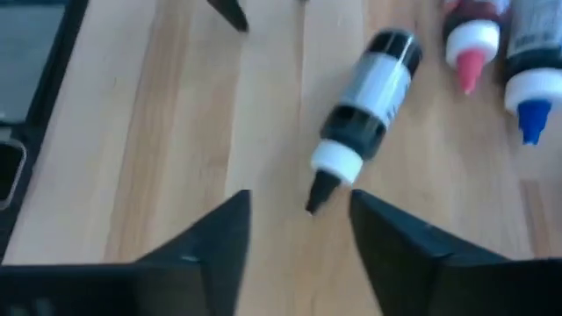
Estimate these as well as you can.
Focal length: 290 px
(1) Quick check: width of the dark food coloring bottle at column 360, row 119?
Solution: 31 millimetres
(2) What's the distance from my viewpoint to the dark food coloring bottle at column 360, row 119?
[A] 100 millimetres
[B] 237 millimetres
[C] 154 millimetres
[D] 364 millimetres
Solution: C
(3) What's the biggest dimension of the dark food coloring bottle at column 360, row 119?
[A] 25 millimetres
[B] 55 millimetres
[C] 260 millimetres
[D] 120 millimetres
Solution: D
